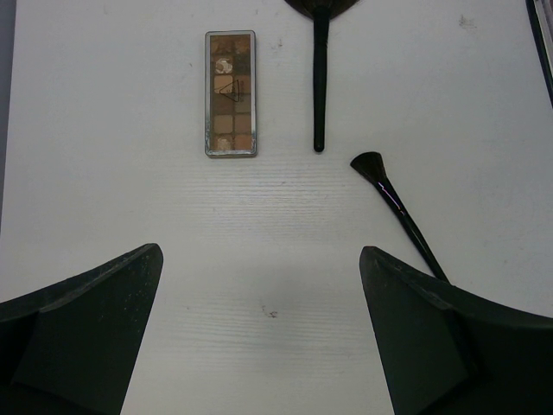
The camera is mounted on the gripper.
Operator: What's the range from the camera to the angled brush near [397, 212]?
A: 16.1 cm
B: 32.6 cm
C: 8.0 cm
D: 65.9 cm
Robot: B
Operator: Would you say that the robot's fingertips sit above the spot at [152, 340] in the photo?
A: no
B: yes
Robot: B
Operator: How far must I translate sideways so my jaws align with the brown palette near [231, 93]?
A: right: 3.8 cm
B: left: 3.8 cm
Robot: B
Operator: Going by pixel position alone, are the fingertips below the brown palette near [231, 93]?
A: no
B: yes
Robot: B
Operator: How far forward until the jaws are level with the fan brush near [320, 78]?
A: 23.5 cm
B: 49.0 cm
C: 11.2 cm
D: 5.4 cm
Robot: A
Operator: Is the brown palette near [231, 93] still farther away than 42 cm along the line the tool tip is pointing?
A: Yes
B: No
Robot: B
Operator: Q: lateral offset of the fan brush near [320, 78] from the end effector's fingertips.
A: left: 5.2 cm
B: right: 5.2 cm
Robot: B
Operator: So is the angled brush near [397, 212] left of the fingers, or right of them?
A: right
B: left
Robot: A
